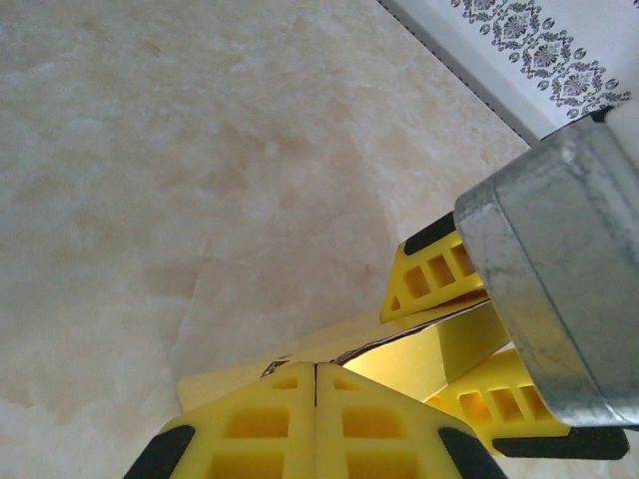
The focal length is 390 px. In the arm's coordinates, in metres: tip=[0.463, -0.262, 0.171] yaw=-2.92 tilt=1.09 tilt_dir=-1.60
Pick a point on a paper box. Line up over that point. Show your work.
Paper box: at (419, 354)
Going straight down, the gripper lands at: (190, 444)
Gap right in the picture: about 0.044 m
Gap up in the picture: about 0.017 m
Picture right, in the arm's axes = (cos(yaw), sin(yaw)) = (cos(-2.92), sin(-2.92)) = (-0.976, -0.220)
Picture up, in the arm's axes = (-sin(yaw), cos(yaw)) = (0.220, -0.976)
Move = gap right * picture right + gap up * picture up = 0.044 * (-0.976, -0.220) + 0.017 * (0.220, -0.976) = (-0.039, -0.026) m
Goal = tip + move = (0.463, -0.262) + (-0.039, -0.026) = (0.424, -0.288) m
Distance to move = sqrt((-0.039)^2 + (-0.026)^2) = 0.047 m
Lined up before the move (within 0.02 m)? 0.047 >= 0.02, so no
